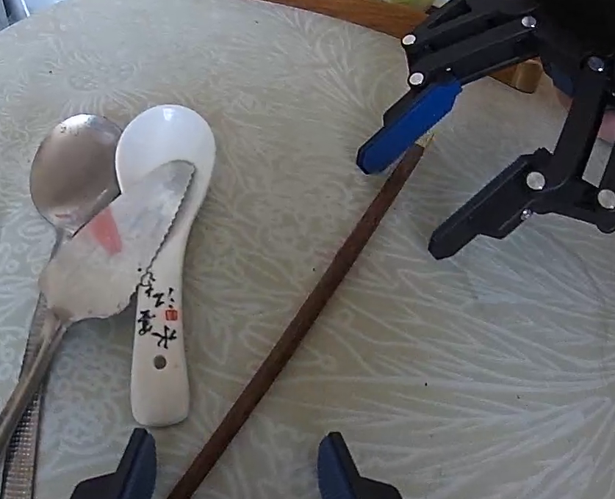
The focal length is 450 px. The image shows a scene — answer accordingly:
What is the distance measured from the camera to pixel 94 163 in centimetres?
16.8

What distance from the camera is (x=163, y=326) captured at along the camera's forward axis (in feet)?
0.42

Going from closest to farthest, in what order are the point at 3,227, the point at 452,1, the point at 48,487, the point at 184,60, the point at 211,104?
the point at 48,487, the point at 3,227, the point at 452,1, the point at 211,104, the point at 184,60

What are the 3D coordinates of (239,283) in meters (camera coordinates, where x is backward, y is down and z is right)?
(-0.155, 0.012, -0.024)

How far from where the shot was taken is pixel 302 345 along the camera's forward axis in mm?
143

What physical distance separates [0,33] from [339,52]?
1.009ft

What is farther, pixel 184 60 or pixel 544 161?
pixel 184 60

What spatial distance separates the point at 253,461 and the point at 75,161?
0.446 feet

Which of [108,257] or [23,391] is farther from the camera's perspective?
[108,257]

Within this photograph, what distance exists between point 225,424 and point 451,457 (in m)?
0.07

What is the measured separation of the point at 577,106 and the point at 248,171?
139 millimetres

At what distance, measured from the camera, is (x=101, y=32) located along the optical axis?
0.987 feet

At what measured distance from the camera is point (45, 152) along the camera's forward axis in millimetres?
165

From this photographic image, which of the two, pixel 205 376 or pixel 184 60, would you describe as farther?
pixel 184 60

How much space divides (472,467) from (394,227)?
9.9cm

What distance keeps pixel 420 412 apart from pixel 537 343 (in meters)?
0.06

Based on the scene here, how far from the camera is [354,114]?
240 mm

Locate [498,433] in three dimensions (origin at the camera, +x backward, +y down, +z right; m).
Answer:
(-0.131, 0.057, 0.065)

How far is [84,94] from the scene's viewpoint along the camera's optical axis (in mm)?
233

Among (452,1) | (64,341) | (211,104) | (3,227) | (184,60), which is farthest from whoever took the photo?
(184,60)

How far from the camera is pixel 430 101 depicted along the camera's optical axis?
18.5 centimetres

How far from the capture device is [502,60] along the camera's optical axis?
6.84 inches

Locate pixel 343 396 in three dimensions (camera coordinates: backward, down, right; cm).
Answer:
(-13.3, 4.4, 1.2)
